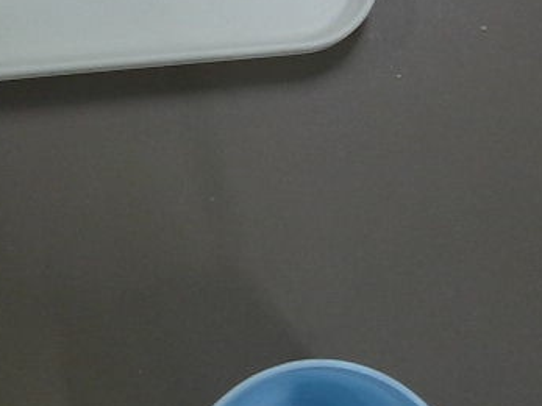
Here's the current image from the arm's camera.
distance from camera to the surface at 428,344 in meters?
about 0.267 m

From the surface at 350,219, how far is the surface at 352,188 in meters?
about 0.012 m

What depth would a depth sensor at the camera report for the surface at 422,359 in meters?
about 0.266 m

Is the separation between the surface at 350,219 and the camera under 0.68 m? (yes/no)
yes

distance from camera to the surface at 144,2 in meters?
about 0.283 m

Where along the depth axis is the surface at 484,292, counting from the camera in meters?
about 0.271 m

